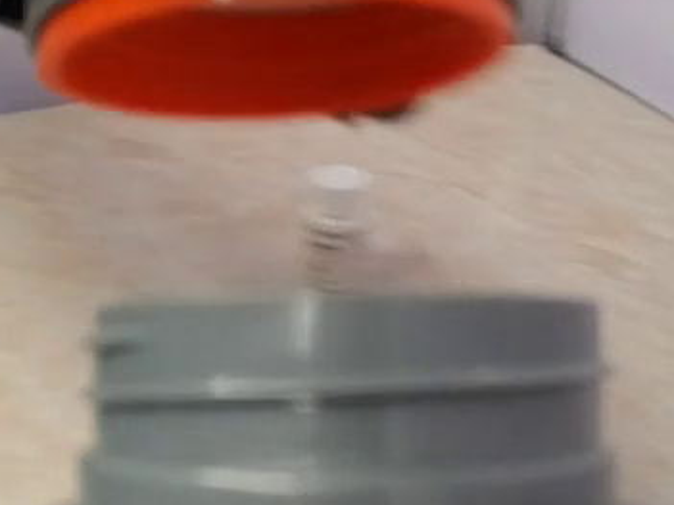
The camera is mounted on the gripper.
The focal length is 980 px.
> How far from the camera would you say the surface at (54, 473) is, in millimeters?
From where the picture was taken, the surface at (54, 473) is about 382 mm away.
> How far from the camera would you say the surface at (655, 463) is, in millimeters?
From where the picture was taken, the surface at (655, 463) is about 404 mm away.
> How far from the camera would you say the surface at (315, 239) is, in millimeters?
From where the picture was taken, the surface at (315, 239) is about 497 mm away.
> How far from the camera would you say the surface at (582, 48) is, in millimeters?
From where the picture was taken, the surface at (582, 48) is about 884 mm away.
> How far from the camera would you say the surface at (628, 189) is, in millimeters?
From where the picture was taken, the surface at (628, 189) is about 633 mm away.
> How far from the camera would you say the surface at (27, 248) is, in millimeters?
From where the picture was taken, the surface at (27, 248) is about 533 mm away.
